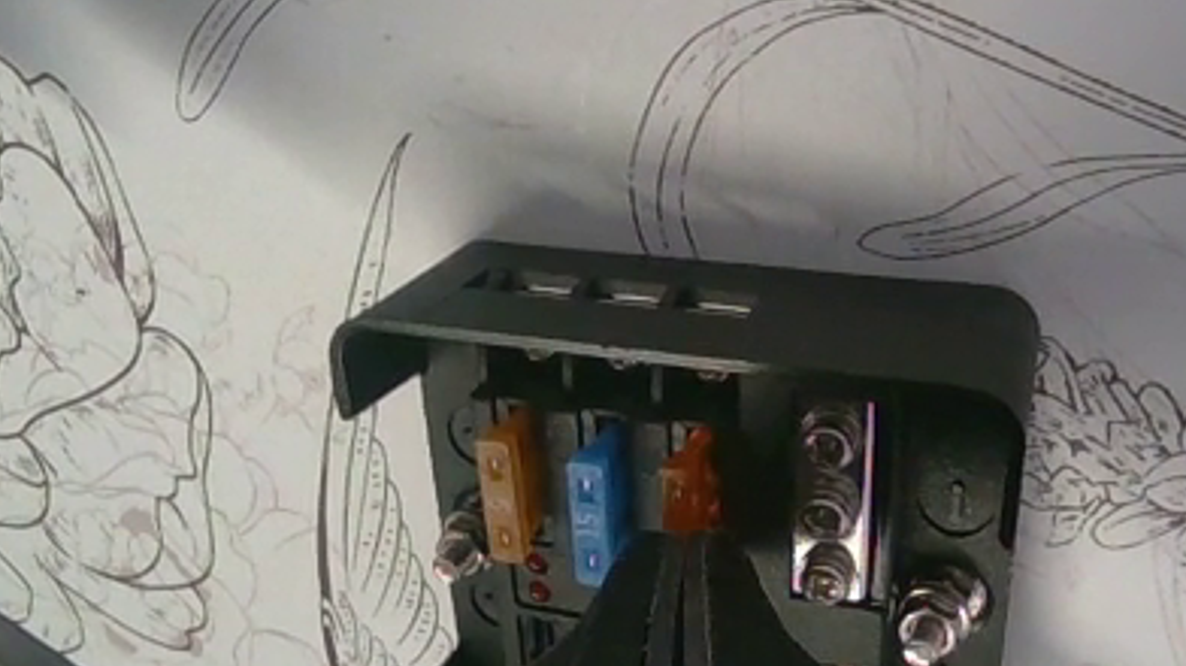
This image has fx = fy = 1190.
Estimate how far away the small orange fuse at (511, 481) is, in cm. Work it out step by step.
Actual size ~ 2.0 cm
Edges: (503, 421), (523, 562)
Size in the image = sqrt((523 - 503)**2 + (562 - 421)**2) = 142 px
Depth = focal length * actual size / size in the image = 1190 * 2.0 / 142 = 16.8 cm
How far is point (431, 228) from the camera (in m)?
0.181
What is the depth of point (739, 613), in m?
0.112
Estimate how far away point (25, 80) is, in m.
0.192
